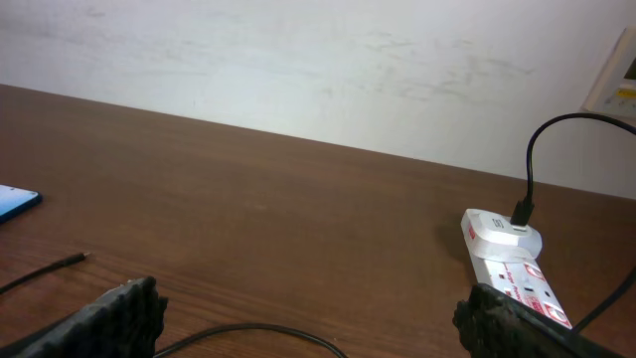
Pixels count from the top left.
I wonder if the spot at x=406, y=99 is further away from the camera than the spot at x=20, y=337. -> yes
How far from the camera would you say the spot at x=502, y=307 is? -> 77 mm
what is distance of the spot at x=238, y=225 to the camera -> 390 mm
How far apart, point to point, are the spot at x=395, y=234 and the spot at x=115, y=332? -> 369 mm
Which is further off, the spot at x=202, y=124 or the spot at x=115, y=332? -> the spot at x=202, y=124
What's the distance to the spot at x=395, y=234 from the camera position? -> 410 mm
how far is the spot at x=502, y=307 from the spot at x=202, y=124 in real life -> 647 mm
